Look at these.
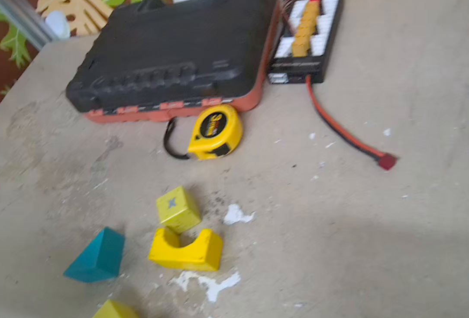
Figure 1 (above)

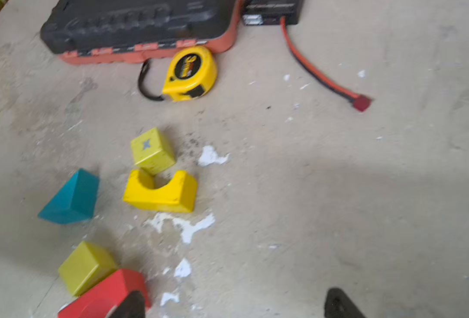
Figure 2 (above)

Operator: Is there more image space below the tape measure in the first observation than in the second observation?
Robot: no
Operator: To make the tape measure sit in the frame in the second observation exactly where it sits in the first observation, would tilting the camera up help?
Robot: yes
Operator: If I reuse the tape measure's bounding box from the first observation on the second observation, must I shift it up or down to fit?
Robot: up
